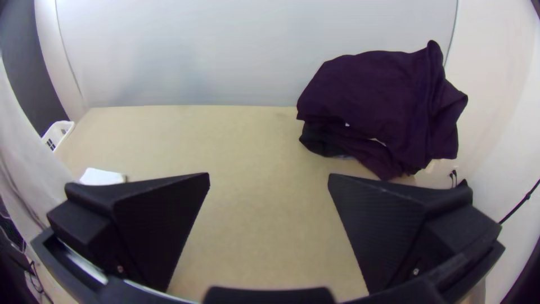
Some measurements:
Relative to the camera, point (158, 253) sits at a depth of 5 centimeters.
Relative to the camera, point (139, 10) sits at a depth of 47 centimeters.
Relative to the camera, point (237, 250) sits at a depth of 26 centimeters.
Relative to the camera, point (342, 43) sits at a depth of 51 centimeters.
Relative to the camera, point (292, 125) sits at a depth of 48 centimeters.
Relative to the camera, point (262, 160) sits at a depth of 40 centimeters.
